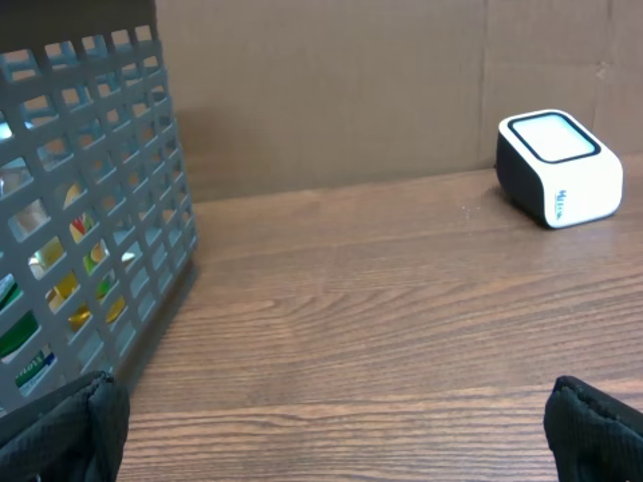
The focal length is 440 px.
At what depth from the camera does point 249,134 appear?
0.606 m

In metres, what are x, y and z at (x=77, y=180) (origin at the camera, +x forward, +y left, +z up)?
(0.266, 0.148, 0.037)

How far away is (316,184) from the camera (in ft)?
2.092

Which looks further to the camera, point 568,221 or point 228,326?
point 568,221

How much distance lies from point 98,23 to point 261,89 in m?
0.305

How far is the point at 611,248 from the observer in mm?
398

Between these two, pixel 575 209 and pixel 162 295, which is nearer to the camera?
pixel 162 295

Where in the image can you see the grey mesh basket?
(38, 229)

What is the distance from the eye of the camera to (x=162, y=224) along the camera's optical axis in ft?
1.196

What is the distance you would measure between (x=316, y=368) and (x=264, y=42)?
41.2 cm

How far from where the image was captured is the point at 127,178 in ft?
1.020

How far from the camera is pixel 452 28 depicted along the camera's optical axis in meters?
0.520

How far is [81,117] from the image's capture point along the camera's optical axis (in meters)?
0.261

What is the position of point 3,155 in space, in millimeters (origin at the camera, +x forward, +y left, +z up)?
(206, 149, 40)

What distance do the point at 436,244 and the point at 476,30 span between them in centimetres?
27.6

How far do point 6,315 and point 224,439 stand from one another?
151 mm

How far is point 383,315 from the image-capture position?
0.368 m

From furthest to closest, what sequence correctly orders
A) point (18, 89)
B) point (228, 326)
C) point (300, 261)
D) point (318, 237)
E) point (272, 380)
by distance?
point (318, 237)
point (300, 261)
point (228, 326)
point (272, 380)
point (18, 89)
